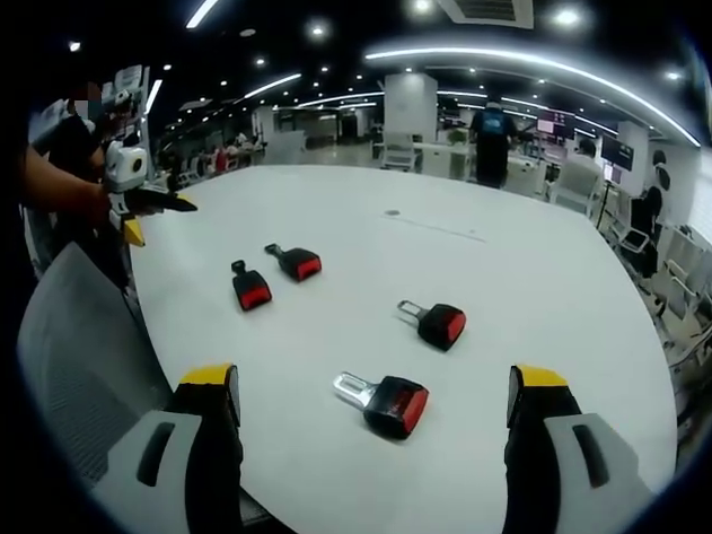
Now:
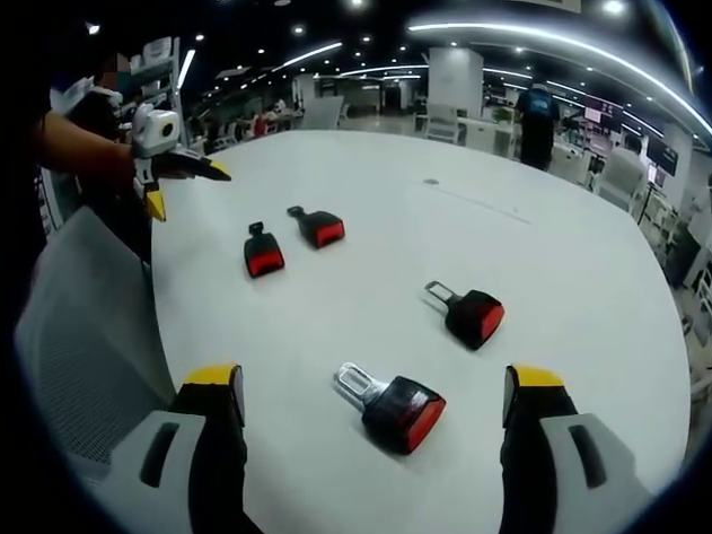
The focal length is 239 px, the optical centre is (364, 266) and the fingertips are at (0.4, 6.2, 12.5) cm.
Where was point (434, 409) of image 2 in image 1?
[420, 397]
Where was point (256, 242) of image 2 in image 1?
[243, 279]
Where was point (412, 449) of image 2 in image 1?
[409, 433]
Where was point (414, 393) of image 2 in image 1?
[402, 387]
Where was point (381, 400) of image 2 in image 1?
[376, 397]
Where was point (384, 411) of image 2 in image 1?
[380, 405]
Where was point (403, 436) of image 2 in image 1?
[399, 422]
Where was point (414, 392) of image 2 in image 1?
[402, 386]
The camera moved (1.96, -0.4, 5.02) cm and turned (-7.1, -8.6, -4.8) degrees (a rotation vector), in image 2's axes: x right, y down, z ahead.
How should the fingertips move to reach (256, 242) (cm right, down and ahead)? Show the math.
Same point in image 1: (243, 279)
Lens distortion: too large to triangulate
Estimated depth ≈ 31.9 cm
Right of the camera ≈ -15.6 cm
Down from the camera ≈ -3.4 cm
From the fingertips = (right, down, depth) − fingertips = (-15.6, -3.4, 31.9) − (0.4, 6.2, 12.5) = (-16.0, -9.6, 19.4) cm
If I closed now, would that point be between the fingertips? no
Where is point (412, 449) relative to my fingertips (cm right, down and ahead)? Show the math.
Same point in image 1: (409, 433)
Lens distortion: too large to triangulate
Estimated depth ≈ 13.4 cm
Right of the camera ≈ 3.5 cm
Down from the camera ≈ 13.5 cm
From the fingertips = (right, down, depth) − fingertips = (3.5, 13.5, 13.4) − (0.4, 6.2, 12.5) = (3.1, 7.3, 0.9) cm
If I closed now, would that point be between the fingertips? no
